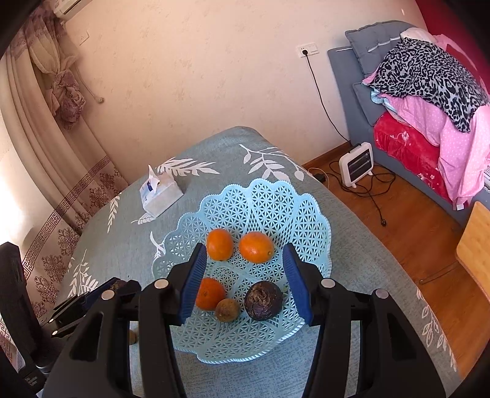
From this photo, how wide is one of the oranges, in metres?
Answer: 0.041m
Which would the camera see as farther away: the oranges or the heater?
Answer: the heater
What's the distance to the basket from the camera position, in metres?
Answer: 0.237m
